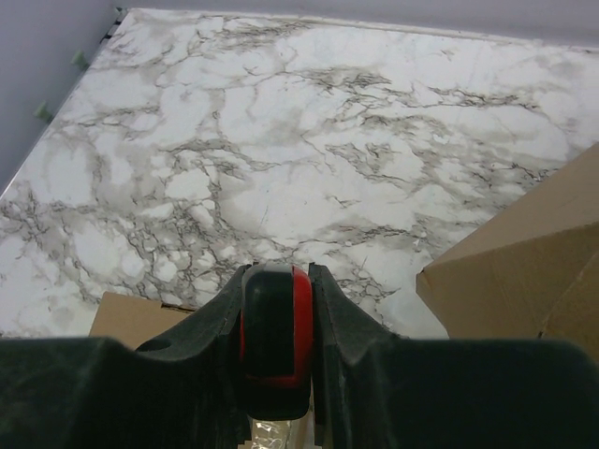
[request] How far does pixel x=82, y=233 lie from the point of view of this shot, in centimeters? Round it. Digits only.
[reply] 42
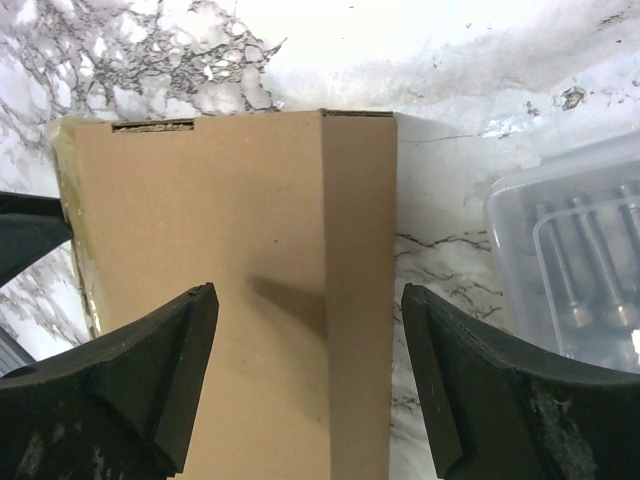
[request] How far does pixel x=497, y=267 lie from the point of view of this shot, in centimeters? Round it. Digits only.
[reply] 17
